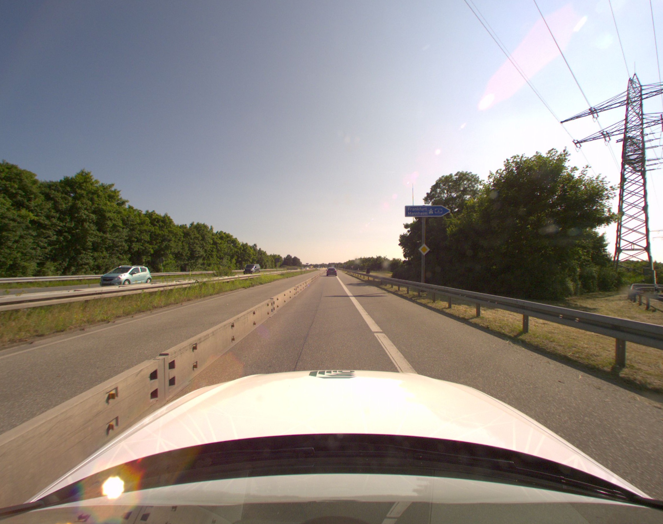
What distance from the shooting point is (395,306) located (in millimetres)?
10881

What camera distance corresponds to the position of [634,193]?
4559cm

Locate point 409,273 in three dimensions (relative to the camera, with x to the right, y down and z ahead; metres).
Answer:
(9.05, 1.36, 32.54)

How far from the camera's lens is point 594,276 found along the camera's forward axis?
30.7 m

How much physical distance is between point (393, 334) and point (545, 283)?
17088 millimetres

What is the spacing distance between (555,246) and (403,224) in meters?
17.5

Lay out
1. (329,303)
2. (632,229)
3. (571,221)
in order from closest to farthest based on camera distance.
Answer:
1. (329,303)
2. (571,221)
3. (632,229)

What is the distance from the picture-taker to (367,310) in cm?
1008

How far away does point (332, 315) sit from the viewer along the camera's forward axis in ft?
29.1

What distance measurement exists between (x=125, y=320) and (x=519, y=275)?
76.9 feet

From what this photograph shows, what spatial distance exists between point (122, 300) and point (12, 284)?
627 inches

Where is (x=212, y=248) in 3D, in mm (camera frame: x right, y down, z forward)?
(-23988, -2685, 55742)

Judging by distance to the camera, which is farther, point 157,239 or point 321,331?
point 157,239

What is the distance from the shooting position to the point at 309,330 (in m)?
6.83

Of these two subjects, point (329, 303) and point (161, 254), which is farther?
point (161, 254)

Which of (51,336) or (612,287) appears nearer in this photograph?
(51,336)

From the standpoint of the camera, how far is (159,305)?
10.9 m

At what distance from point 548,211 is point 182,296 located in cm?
2549

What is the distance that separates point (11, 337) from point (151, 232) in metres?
36.8

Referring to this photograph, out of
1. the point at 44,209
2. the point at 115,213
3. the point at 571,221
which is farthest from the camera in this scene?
the point at 115,213

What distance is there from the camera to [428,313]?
9.17m

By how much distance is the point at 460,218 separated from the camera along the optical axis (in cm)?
2513

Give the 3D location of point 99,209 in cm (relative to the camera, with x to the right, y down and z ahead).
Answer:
(-2354, -529, 2797)
